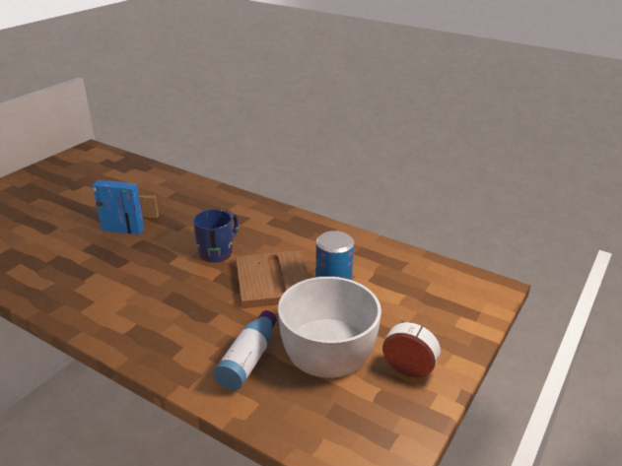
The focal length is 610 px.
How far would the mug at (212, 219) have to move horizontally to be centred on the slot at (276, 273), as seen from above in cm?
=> 16
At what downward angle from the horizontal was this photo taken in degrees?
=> 33
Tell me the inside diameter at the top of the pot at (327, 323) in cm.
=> 15
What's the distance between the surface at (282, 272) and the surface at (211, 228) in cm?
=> 19
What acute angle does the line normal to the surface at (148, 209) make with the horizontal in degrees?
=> 0
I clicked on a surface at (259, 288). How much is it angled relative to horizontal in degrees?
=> 0
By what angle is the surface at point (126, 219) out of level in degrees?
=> 90
